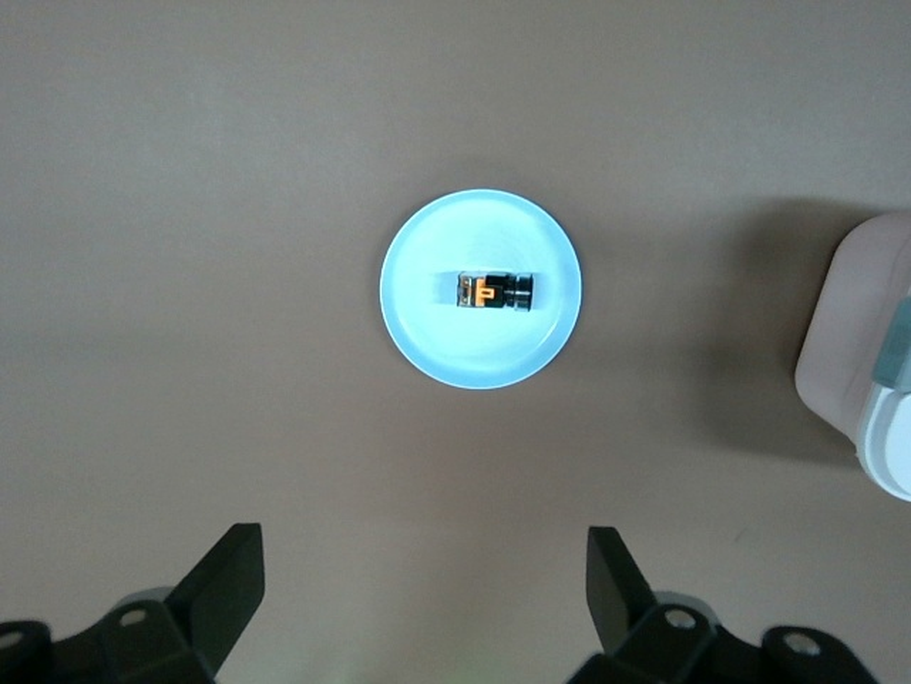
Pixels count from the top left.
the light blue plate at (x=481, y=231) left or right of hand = right
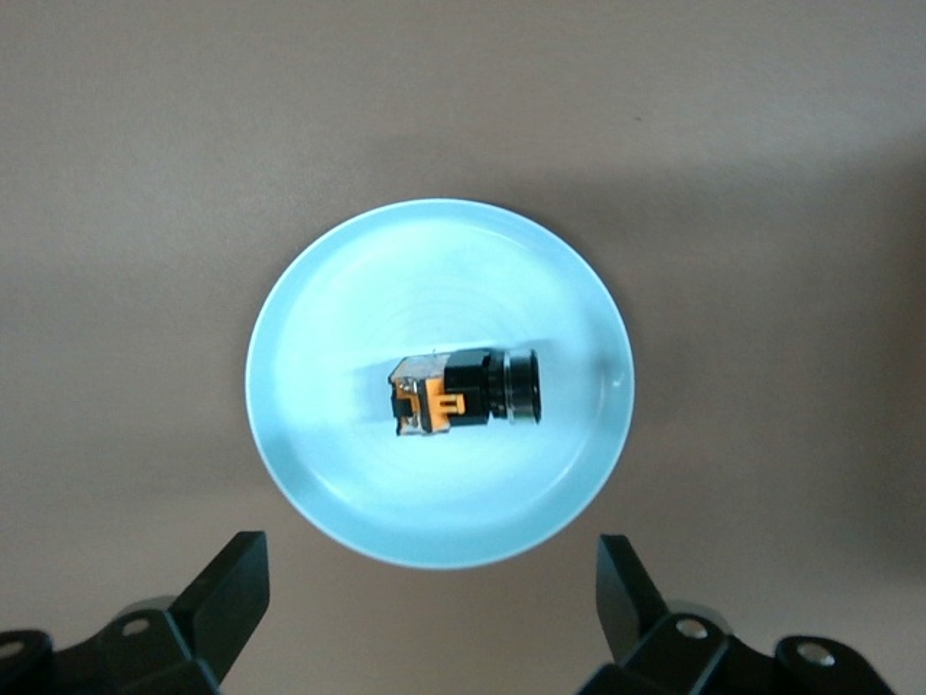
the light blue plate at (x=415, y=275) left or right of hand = left
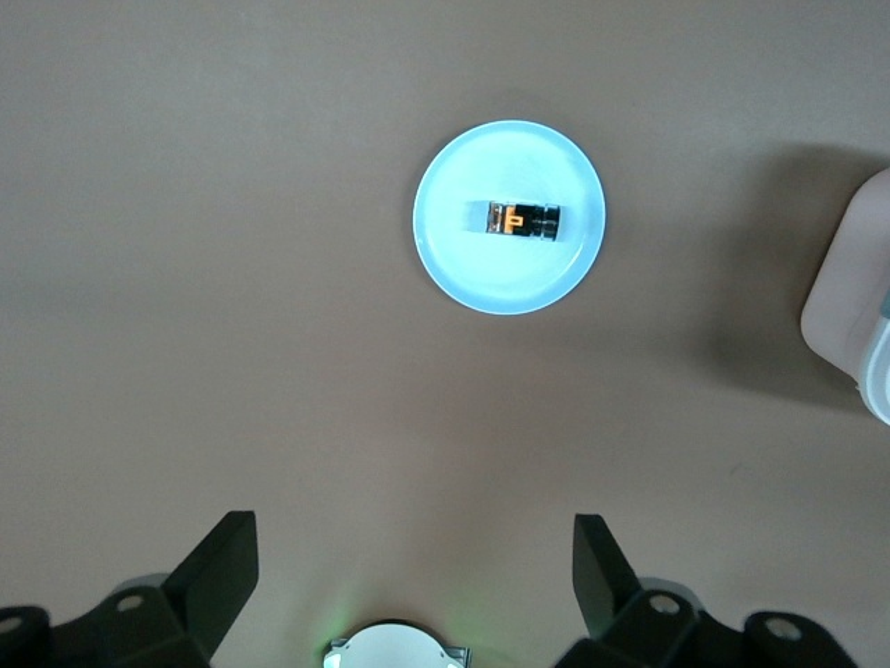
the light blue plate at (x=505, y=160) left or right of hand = right
